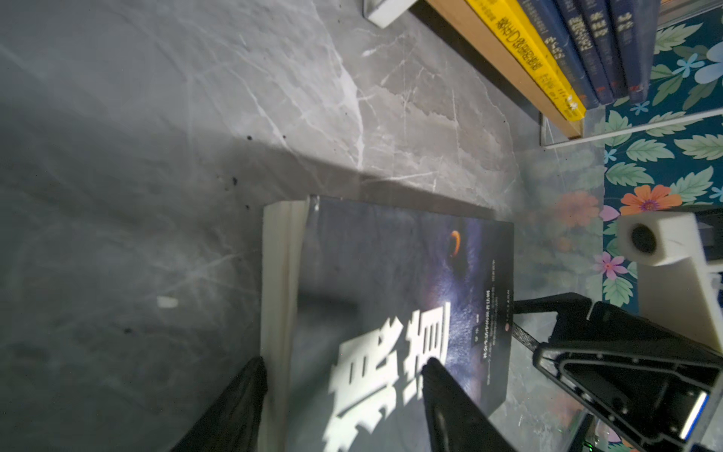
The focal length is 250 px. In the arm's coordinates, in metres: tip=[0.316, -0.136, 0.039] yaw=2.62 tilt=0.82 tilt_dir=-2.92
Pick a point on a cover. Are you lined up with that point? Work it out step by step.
Cover: pixel (391, 274)
Going straight down, the gripper lands at: (349, 370)
Error right in the image ~ 0.019 m
Error up in the image ~ 0.032 m
Image right, in the arm's axes = (cos(yaw), sin(yaw)) = (cos(2.62), sin(2.62)) = (-0.867, 0.498)
Image up, in the arm's axes = (-sin(yaw), cos(yaw)) = (-0.498, -0.867)
Move = error right * image right + error up * image up = 0.019 * (-0.867, 0.498) + 0.032 * (-0.498, -0.867) = (-0.032, -0.018) m
Target = tip + move = (0.316, -0.136) + (-0.032, -0.018) = (0.284, -0.154) m
Length of the move = sqrt((-0.032)**2 + (-0.018)**2) = 0.037 m
Lined up (within 0.02 m)? 0.037 >= 0.02, so no
